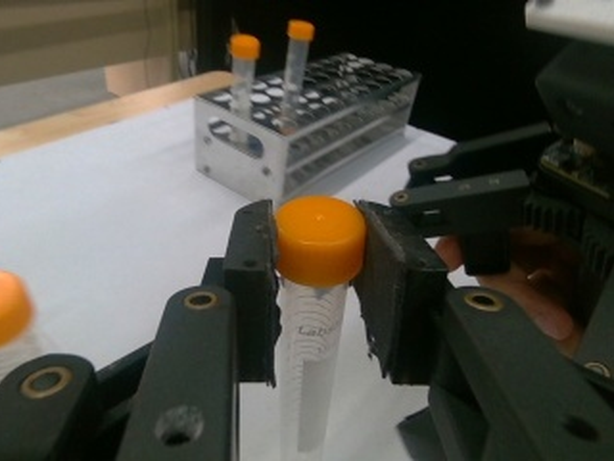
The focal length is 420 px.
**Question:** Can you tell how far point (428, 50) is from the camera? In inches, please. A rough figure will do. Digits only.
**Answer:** 41

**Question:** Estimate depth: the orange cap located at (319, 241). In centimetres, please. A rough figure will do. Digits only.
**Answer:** 9

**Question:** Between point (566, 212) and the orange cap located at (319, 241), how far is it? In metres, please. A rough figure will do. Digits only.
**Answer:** 0.11

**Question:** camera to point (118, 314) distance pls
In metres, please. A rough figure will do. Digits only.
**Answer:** 0.25

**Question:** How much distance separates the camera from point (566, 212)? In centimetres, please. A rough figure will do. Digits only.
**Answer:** 15

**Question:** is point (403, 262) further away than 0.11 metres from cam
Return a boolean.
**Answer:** false

